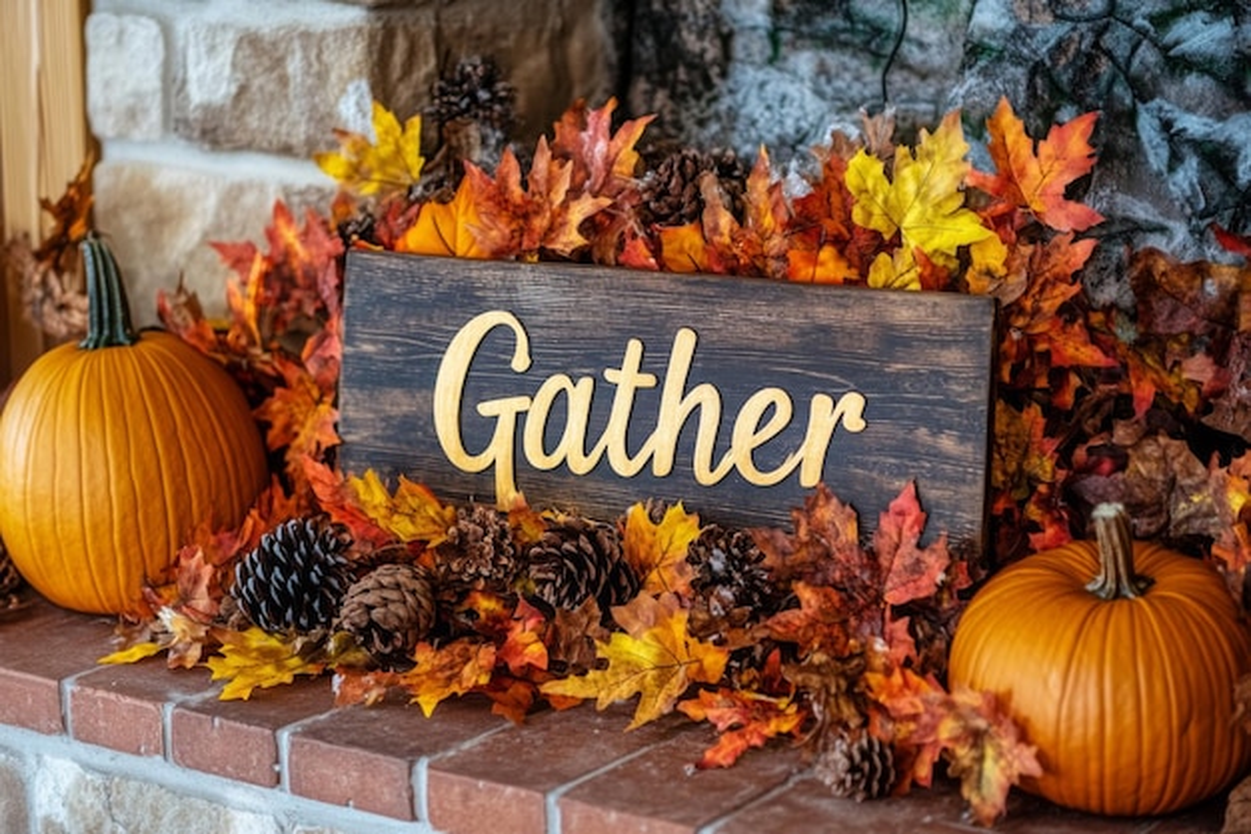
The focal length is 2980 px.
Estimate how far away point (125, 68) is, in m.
2.351
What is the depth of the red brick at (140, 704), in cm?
200.8
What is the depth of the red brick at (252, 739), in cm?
195.5
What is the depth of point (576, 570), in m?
1.967
